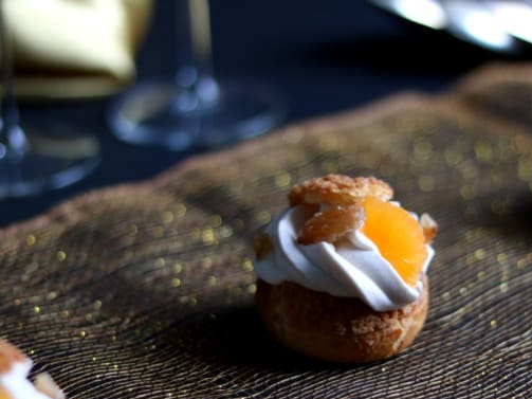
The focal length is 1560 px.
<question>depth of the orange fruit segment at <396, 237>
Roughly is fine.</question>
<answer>443 mm</answer>
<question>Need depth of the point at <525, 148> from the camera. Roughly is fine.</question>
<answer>588 mm</answer>
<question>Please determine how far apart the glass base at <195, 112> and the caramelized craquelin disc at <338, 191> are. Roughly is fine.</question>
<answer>196 mm</answer>
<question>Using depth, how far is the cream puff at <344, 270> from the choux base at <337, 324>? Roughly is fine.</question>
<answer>17 mm</answer>
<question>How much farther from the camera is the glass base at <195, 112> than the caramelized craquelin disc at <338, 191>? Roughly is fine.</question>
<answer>183 mm</answer>
